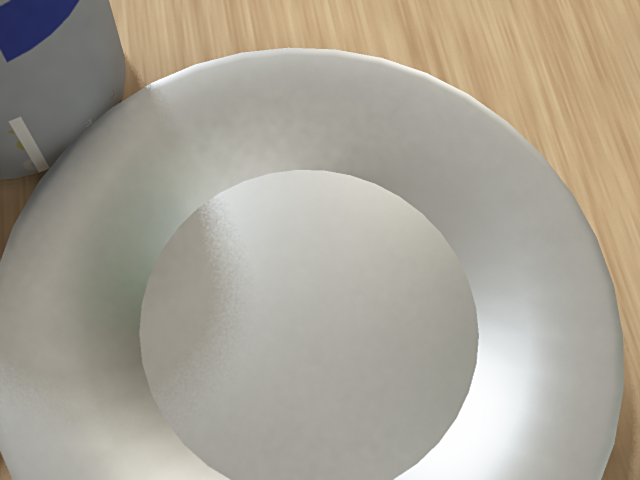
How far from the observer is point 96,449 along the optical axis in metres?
0.195

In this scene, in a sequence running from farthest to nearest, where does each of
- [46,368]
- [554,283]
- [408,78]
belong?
[408,78] → [554,283] → [46,368]

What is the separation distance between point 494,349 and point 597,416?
3.5 centimetres

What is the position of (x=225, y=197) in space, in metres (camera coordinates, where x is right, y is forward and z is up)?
(-0.031, 0.236, 0.014)

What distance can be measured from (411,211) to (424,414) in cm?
6.7

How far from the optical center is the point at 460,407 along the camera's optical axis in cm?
21.6

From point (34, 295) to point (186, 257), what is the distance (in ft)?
0.151

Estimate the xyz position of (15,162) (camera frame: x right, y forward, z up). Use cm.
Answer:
(-9.5, 22.2, 2.4)

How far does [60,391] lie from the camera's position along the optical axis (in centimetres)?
19.9

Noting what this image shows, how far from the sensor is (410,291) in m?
0.229

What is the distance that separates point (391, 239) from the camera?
0.235m

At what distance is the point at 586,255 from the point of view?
0.736 ft

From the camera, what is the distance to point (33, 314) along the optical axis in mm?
205

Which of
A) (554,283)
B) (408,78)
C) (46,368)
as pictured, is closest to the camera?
(46,368)

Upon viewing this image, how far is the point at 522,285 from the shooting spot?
0.226 m

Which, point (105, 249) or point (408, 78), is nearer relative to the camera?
point (105, 249)

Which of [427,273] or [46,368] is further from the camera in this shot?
[427,273]

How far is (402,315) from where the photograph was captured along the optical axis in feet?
0.739

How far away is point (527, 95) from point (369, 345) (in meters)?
0.116

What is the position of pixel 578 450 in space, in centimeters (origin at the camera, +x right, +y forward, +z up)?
(7.3, 20.2, -6.0)

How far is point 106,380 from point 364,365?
0.250ft

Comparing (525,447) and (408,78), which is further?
(408,78)

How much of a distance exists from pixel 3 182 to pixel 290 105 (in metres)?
0.098
